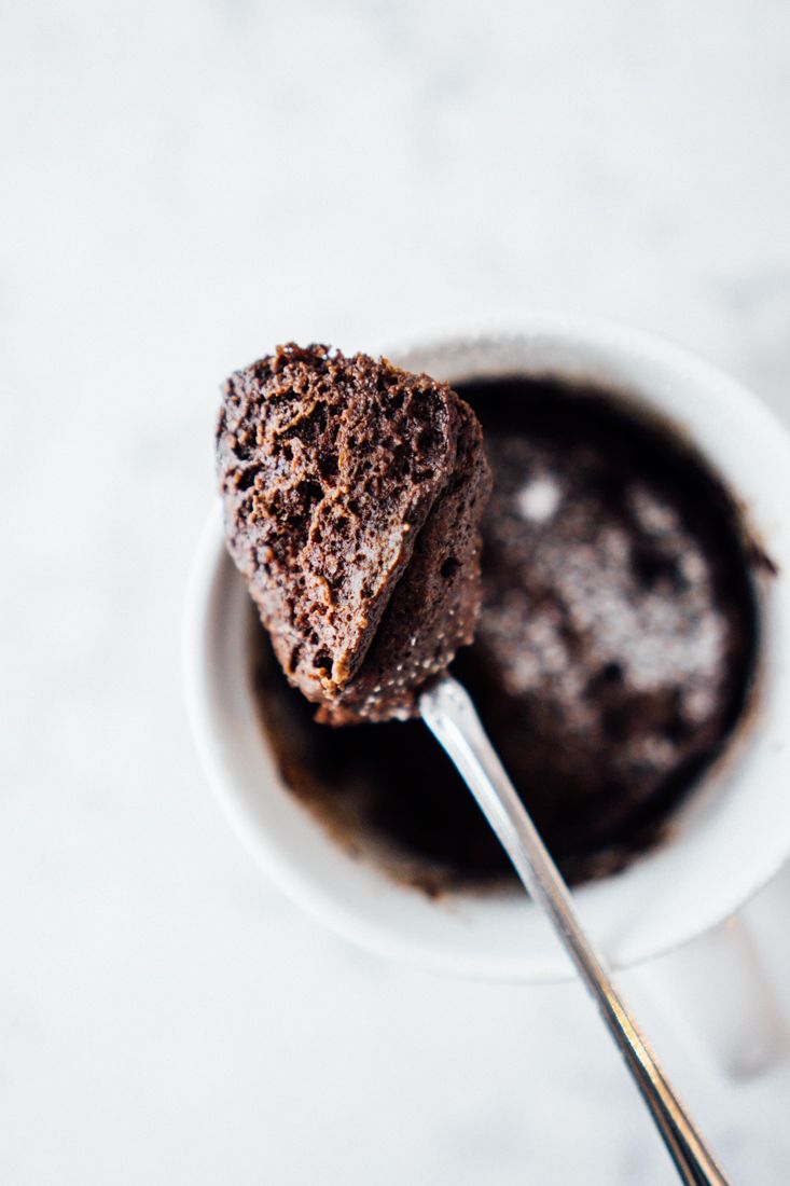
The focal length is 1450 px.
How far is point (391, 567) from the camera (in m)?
0.169
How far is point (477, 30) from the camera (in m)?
0.241
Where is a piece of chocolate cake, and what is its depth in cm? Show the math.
Position in the image: (352, 522)
Opposite edges: (317, 347), (399, 718)
Apparent size = sqrt((399 - 317)^2 + (718 - 347)^2) = 380 px
Physical size: about 4.6 cm
Distance = focal length * physical size / apparent size = 1450 * 4.6 / 380 = 17.6 cm
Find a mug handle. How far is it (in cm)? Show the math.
Position in the image: (722, 1000)
Opposite edges: (687, 943), (767, 1070)
Apparent size = sqrt((767 - 687)^2 + (1070 - 943)^2) = 150 px
Physical size: about 2.2 cm
Distance = focal length * physical size / apparent size = 1450 * 2.2 / 150 = 21.3 cm
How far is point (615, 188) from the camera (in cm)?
23.9
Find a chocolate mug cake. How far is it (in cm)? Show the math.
Position in the image: (558, 651)
Opposite edges: (410, 876), (691, 449)
Apparent size = sqrt((691 - 410)^2 + (876 - 449)^2) = 511 px
Physical size: about 8.1 cm
Distance = focal length * physical size / apparent size = 1450 * 8.1 / 511 = 23.0 cm
